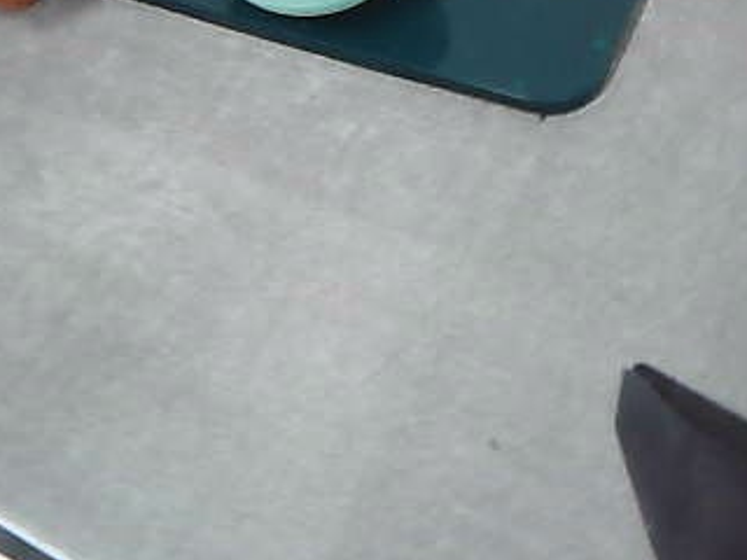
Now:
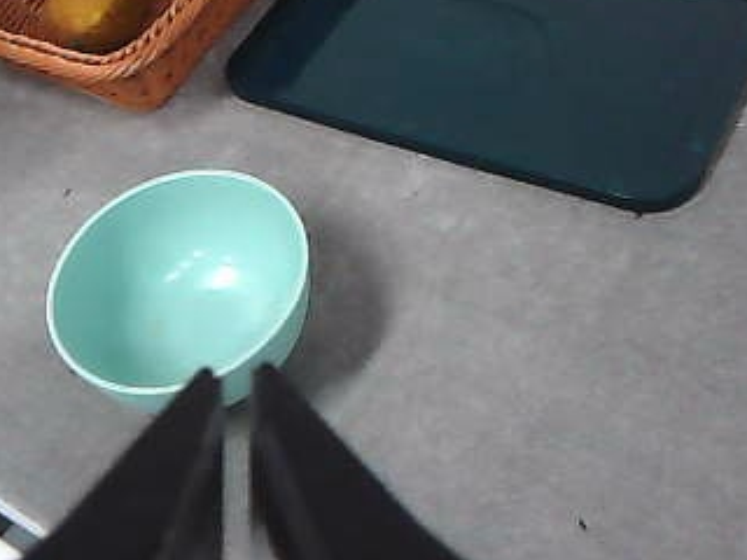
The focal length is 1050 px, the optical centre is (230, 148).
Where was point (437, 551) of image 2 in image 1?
on the gripper
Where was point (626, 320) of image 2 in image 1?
[533, 230]
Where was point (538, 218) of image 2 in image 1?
[441, 122]
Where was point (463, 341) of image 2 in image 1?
[368, 257]
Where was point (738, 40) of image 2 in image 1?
out of view
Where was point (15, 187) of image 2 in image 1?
out of view
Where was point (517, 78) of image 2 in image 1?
out of view
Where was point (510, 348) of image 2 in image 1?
[416, 263]
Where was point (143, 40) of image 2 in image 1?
out of view
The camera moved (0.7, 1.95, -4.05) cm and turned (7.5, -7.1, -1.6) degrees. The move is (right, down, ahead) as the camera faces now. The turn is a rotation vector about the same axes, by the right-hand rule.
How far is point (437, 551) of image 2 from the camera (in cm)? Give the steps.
Match in image 1: it moves with the camera, so can't triangulate
Depth: about 8.3 cm
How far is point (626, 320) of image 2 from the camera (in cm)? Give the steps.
Match in image 1: (533, 230)
Lens distortion: small
Without the rotation = (533, 230) rotated by (-7.5, 7.1, 1.6) degrees = (683, 389)
Disparity in y = 389 - 320 = 69 px
Pixels from centre = 389 - 148 = 241 px
Depth = (focal length * move down - pixels from centre * move ahead) / disparity = (1050 * 1.95 - 241 * (-4.05)) / 69 = (2047.5 - (-976.05)) / 69 = 3023.55 / 69 = 43.8 cm
